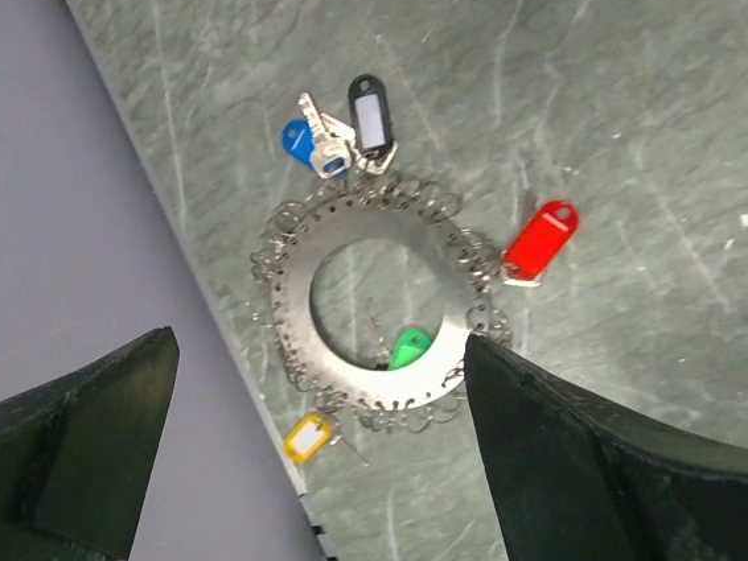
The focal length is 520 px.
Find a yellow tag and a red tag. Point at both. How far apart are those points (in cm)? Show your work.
Yellow tag: at (308, 434), depth ≈ 37.5 cm
Red tag: at (553, 226), depth ≈ 27.7 cm
Gap across the image ≈ 19.5 cm
Depth gap = 37.5 − 27.7 = 9.8 cm
Total distance = √(gap across the image² + depth gap²) = √(19.5² + 9.8²) = 21.8 cm
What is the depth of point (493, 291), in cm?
30.3
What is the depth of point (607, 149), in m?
0.262
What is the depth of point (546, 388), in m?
0.107
